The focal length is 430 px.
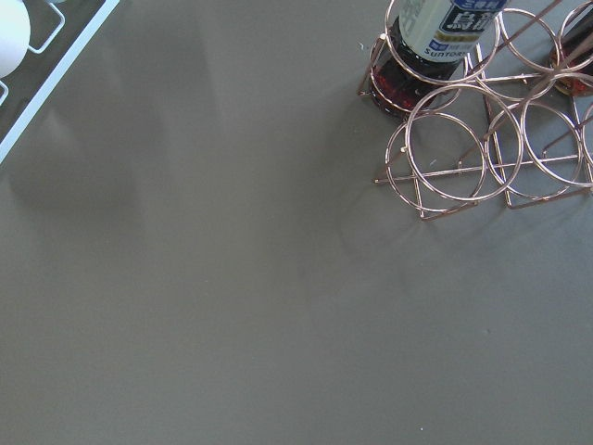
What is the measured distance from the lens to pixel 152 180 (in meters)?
0.41

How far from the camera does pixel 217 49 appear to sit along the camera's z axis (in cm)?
43.0

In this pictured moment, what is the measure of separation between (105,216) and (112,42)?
17.4 centimetres

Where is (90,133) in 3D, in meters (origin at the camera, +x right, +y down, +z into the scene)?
(-0.199, -0.088, 0.415)

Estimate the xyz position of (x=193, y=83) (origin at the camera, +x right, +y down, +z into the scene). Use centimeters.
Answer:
(-10.2, -13.9, 42.5)

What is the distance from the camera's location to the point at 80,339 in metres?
0.39

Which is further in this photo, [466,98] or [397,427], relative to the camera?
[466,98]

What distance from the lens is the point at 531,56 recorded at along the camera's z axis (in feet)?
1.45

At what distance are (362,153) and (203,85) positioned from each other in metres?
0.17

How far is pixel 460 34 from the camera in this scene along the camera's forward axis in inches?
11.39

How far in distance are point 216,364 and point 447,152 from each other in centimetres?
30.2

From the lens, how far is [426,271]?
16.29 inches

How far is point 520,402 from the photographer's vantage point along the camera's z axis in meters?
0.40

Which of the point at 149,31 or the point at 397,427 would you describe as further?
the point at 149,31

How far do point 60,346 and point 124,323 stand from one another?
6.1cm

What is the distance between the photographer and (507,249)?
0.42 m

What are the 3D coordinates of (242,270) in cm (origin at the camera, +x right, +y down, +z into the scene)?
(-5.2, 4.3, 40.7)

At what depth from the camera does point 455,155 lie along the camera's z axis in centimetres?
42.8

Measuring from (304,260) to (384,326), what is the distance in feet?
0.32

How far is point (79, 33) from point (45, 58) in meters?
0.04
